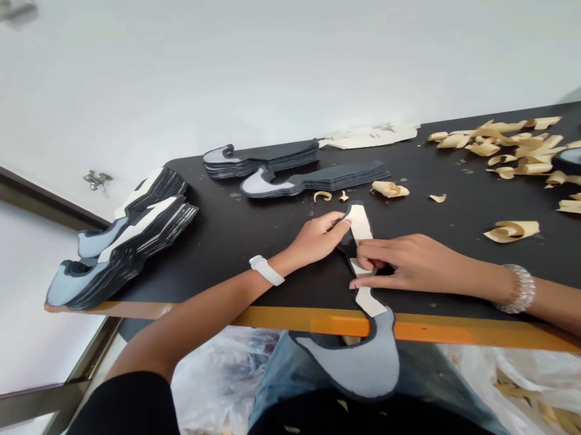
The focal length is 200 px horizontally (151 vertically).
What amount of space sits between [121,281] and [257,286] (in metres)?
0.263

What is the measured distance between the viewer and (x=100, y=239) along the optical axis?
0.332 metres

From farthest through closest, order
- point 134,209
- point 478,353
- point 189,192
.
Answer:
point 478,353 > point 189,192 > point 134,209

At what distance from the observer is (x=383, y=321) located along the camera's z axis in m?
0.244

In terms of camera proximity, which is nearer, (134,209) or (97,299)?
(97,299)

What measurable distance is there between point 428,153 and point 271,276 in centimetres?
49.3

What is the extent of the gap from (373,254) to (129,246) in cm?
39.3

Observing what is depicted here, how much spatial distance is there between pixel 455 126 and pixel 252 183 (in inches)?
21.11

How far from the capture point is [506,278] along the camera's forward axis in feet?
0.748

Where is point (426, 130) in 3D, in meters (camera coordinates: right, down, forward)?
(0.331, -0.285, 0.538)

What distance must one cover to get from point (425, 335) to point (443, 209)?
0.244m

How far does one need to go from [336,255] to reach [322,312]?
10.0 centimetres

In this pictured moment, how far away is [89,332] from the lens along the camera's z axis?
114.6 centimetres

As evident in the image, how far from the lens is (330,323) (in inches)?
9.81

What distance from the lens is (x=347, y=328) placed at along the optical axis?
244mm

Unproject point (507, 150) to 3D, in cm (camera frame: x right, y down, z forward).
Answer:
(43.7, -18.2, 46.7)

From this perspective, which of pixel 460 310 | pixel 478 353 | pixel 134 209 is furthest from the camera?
pixel 478 353

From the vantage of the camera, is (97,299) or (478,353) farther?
(478,353)

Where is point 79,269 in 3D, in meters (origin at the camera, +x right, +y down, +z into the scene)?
(-0.382, 0.126, 0.319)

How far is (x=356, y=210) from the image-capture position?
31.9 cm

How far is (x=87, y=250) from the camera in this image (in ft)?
1.062

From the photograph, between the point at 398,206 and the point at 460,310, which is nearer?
the point at 460,310

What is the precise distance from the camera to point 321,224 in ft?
0.940
